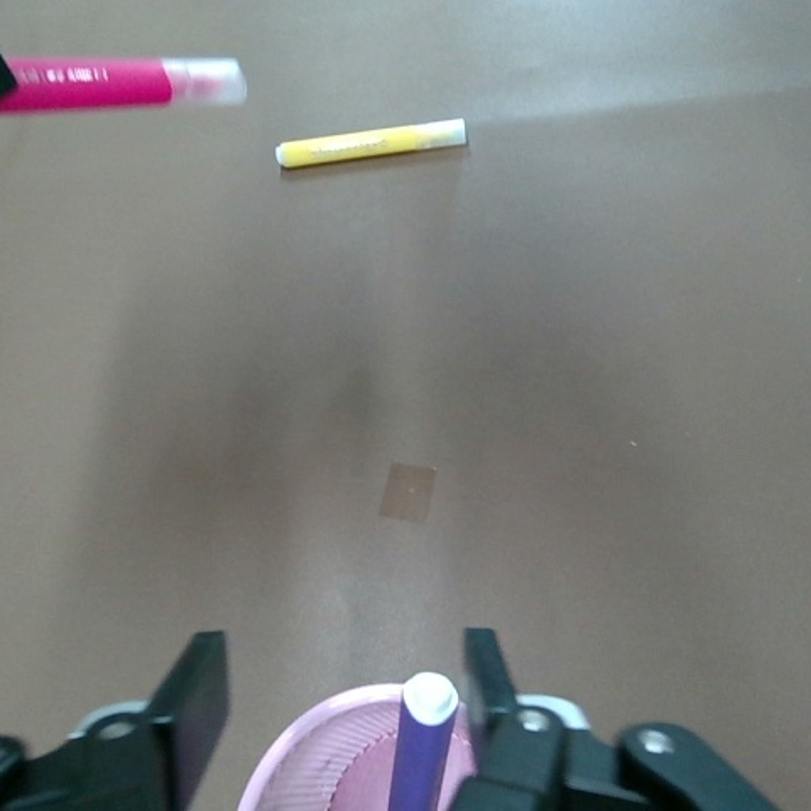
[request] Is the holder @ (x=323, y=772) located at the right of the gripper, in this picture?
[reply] No
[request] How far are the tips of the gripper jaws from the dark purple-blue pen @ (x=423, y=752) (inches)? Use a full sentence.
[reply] The gap from the gripper tips to the dark purple-blue pen @ (x=423, y=752) is around 1.2in.
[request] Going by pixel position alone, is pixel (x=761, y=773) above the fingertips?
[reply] No.
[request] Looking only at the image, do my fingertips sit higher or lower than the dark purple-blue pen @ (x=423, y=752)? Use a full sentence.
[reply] In the image, the fingertips appear higher than the dark purple-blue pen @ (x=423, y=752).
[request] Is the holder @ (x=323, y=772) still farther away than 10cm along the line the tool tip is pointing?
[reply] No
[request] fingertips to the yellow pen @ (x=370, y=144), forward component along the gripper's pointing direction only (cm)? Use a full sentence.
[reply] To be level with the yellow pen @ (x=370, y=144), the gripper must still advance 30.9cm.
